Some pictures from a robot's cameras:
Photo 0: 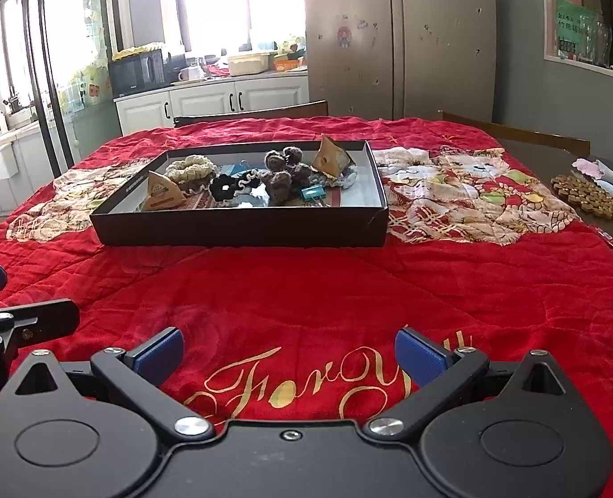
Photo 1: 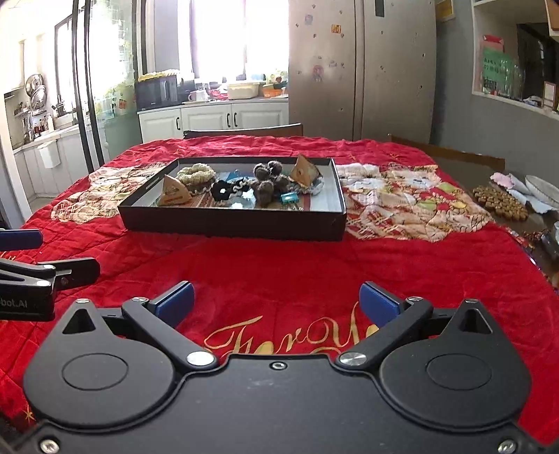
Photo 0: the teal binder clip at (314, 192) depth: 38.5 cm
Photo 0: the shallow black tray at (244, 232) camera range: 31.1 cm
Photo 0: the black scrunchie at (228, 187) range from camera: 37.0 cm
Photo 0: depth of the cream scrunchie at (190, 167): 40.3 cm
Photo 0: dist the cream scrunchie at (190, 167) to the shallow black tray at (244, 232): 15.7 cm
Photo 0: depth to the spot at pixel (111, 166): 58.1 cm
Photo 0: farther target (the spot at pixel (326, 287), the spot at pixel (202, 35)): the spot at pixel (202, 35)
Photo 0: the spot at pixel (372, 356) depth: 20.6 cm
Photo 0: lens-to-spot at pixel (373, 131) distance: 63.8 cm
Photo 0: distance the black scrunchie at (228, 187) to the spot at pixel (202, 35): 231.3 cm
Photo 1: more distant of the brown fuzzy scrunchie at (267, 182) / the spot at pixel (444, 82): the spot at pixel (444, 82)
